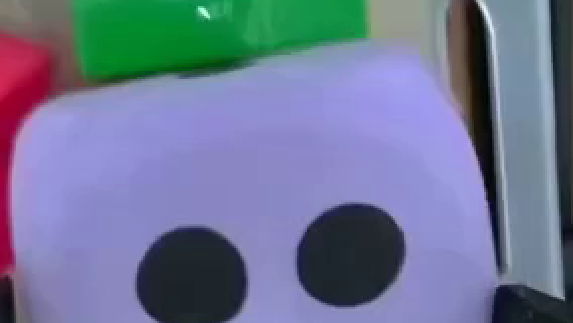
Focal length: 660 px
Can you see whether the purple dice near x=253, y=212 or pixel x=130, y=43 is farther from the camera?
Pixel x=130, y=43 is more distant.

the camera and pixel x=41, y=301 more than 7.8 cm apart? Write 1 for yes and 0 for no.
1

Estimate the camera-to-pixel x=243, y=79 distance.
11 cm, roughly.

